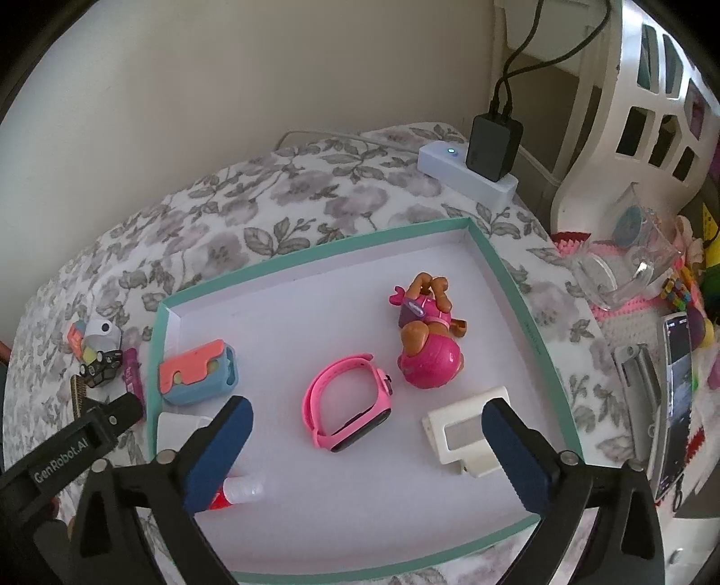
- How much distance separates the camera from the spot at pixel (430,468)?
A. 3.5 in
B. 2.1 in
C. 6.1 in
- C. 6.1 in
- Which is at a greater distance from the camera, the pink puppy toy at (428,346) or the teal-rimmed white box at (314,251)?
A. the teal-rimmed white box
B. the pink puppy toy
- A. the teal-rimmed white box
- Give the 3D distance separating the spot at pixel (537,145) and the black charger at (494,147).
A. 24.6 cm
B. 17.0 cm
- B. 17.0 cm
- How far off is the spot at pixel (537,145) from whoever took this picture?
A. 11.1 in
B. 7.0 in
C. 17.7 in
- A. 11.1 in
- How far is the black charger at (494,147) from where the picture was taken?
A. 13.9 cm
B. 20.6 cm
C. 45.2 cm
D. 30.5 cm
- B. 20.6 cm
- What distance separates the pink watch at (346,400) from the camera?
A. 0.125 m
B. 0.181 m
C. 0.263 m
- B. 0.181 m
